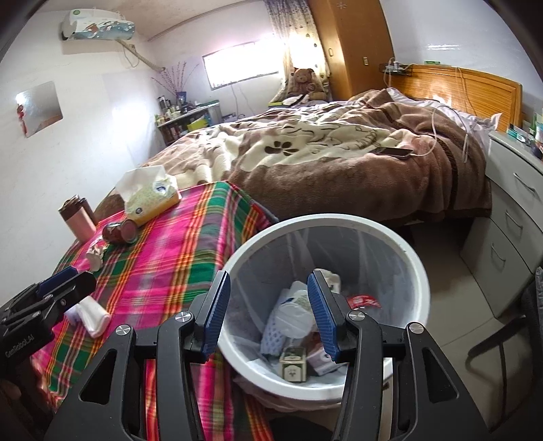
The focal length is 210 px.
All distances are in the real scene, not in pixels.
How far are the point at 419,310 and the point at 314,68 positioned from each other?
2651 mm

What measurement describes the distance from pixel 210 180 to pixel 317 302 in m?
0.623

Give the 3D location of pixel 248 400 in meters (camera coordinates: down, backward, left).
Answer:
(0.188, -0.166, 0.020)

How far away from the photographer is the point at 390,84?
1241 mm

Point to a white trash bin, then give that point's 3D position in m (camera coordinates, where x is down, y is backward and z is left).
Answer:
(417, 265), at (0.043, -0.182, -0.165)

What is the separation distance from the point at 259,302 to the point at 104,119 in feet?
6.708

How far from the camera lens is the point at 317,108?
137.9 cm

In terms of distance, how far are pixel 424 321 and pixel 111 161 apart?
2.087 metres

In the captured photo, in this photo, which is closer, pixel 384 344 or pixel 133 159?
pixel 384 344

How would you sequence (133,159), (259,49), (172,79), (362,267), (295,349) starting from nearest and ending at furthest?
(295,349)
(362,267)
(133,159)
(259,49)
(172,79)

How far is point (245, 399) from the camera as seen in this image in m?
0.164

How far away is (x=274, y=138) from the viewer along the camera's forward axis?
0.779 metres

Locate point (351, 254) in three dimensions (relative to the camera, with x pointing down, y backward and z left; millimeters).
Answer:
(44, -295, -128)

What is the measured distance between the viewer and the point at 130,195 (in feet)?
1.338

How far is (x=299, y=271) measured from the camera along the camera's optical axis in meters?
0.329

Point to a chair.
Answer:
(508, 339)

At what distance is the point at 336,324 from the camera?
73 millimetres

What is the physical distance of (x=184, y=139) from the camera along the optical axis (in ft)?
4.433

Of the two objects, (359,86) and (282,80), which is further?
(282,80)
